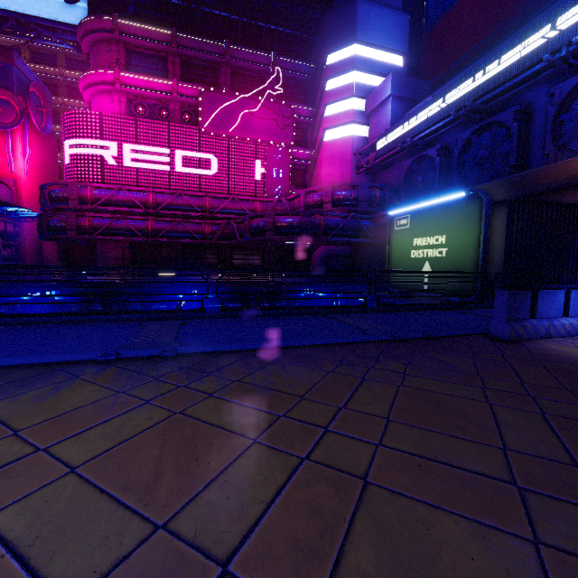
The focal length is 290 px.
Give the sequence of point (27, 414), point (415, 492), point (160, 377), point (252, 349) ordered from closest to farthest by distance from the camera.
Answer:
point (415, 492) → point (27, 414) → point (160, 377) → point (252, 349)

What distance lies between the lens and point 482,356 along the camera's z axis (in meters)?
4.70

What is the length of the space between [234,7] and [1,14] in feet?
80.0

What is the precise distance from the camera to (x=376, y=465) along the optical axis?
2.06m

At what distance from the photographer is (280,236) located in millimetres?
22547

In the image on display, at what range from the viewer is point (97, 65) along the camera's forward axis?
2788 centimetres

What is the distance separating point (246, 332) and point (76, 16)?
44.8 metres

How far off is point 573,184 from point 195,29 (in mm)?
42982

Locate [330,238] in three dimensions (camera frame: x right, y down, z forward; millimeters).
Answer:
(3272, -3905, 22516)

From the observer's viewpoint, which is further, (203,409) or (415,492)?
(203,409)

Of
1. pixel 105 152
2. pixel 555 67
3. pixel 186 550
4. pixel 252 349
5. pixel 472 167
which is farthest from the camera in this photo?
pixel 105 152

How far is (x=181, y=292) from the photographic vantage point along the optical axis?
749 inches

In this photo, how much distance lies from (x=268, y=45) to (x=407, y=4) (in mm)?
17519

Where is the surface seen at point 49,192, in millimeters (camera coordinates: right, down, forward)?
(-21326, -8554, 25703)

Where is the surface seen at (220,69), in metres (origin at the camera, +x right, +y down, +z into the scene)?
(-7.17, -23.03, 30.39)

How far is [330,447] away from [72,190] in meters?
31.3

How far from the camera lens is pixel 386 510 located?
5.52ft

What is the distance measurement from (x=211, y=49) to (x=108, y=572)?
3867 cm

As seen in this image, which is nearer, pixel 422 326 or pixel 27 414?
pixel 27 414

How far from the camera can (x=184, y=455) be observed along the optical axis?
7.00 ft

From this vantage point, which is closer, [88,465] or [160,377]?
[88,465]

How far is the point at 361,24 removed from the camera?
2820cm

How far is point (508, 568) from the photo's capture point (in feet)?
4.50
